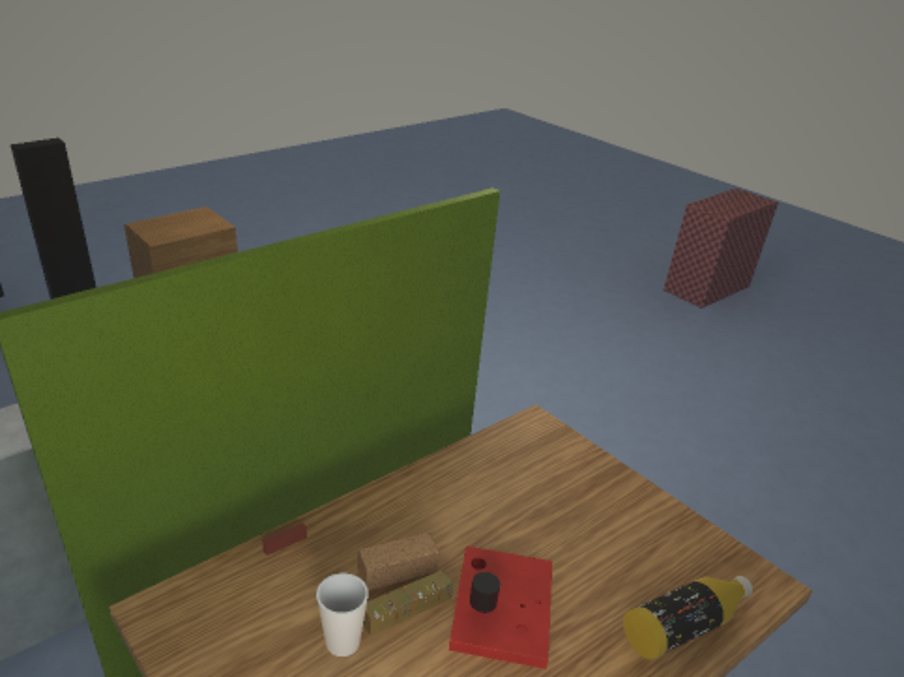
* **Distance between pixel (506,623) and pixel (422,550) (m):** 0.160
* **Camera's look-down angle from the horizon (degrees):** 31
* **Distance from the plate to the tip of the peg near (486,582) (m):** 0.041
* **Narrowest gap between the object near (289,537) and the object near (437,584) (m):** 0.181
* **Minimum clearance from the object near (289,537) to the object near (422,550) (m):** 0.105
